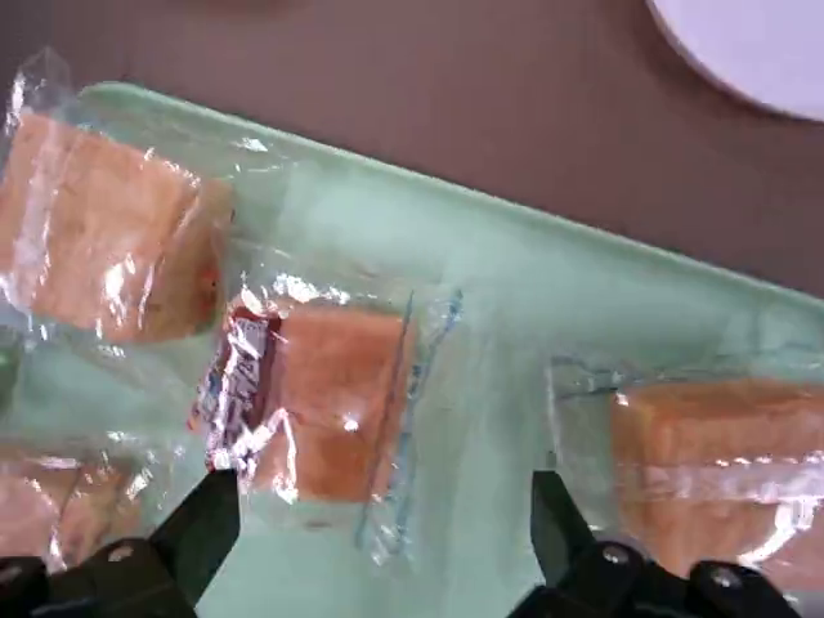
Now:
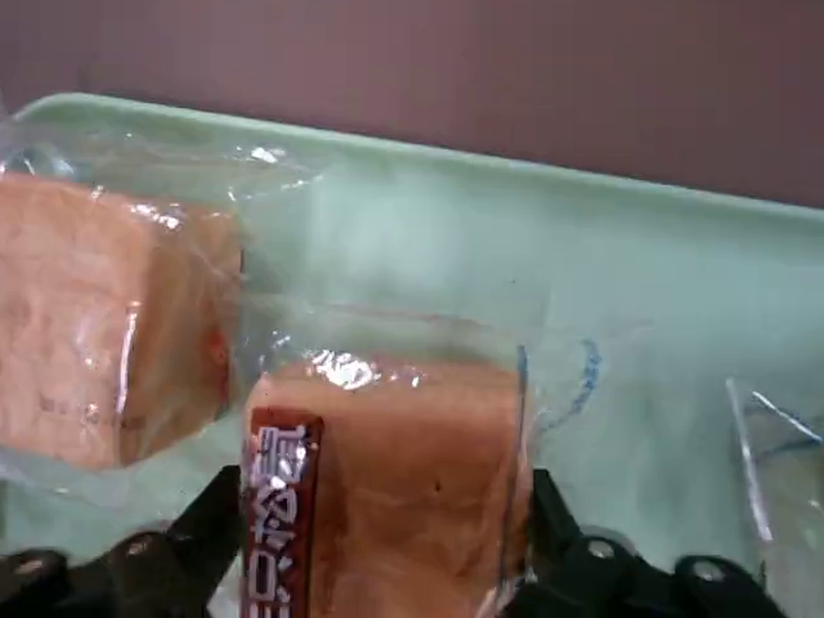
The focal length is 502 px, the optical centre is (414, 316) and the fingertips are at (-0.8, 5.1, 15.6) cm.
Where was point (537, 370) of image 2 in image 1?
[420, 307]
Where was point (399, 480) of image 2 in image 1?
[323, 364]
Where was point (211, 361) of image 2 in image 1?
[201, 287]
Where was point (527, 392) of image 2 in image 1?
[413, 323]
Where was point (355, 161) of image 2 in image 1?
[320, 159]
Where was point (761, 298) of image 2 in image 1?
[577, 286]
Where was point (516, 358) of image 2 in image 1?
[408, 298]
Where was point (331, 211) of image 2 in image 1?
[301, 190]
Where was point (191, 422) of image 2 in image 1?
[180, 330]
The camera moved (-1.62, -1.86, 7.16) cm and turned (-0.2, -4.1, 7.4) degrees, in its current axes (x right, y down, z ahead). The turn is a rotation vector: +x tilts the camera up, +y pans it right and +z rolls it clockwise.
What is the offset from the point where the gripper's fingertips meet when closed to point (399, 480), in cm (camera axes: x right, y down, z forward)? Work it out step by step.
In image 1: (323, 364)
Lens distortion: small
Without the rotation = (323, 364) rotated by (0.2, 4.1, -7.4) degrees = (366, 371)
Shift in y = 371 - 480 = -109 px
Pixels from centre = 371 - 316 = 55 px
Depth = (focal length × move down - pixels from centre × move ahead) / shift = (502 × (-1.86) - 55 × 7.16) / (-109) = (-933.72 - 393.8) / (-109) = -1327.52 / (-109) = 12.2 cm
Right of the camera = (x - centre x) × depth / focal length = (399 - 414) × 12.2 / 502 = -0.4 cm
Down from the camera = (y - centre y) × depth / focal length = (480 - 316) × 12.2 / 502 = 4.0 cm
From the fingertips = (right, down, depth) - fingertips = (-0.4, 4.0, 12.2) - (-0.8, 5.1, 15.6) = (0.4, -1.1, -3.4) cm
If I closed now, would that point be between the fingertips? maybe
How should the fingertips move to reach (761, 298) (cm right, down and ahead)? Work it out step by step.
In image 1: (577, 286)
Lens distortion: small
Without the rotation = (577, 286) rotated by (0.2, 4.1, -7.4) degrees = (612, 260)
Shift in x = 612 - 761 = -149 px
Pixels from centre = 612 - 414 = 198 px
Depth = (focal length × move right - pixels from centre × move ahead) / shift = (502 × (-1.62) - 198 × 7.16) / (-149) = (-813.24 - 1417.68) / (-149) = -2230.92 / (-149) = 15.0 cm
Right of the camera = (x - centre x) × depth / focal length = (761 - 414) × 15.0 / 502 = 10.4 cm
Down from the camera = (y - centre y) × depth / focal length = (298 - 316) × 15.0 / 502 = -0.5 cm
From the fingertips = (right, down, depth) - fingertips = (10.4, -0.5, 15.0) - (-0.8, 5.1, 15.6) = (11.2, -5.6, -0.6) cm
If I closed now, would that point be between the fingertips? no
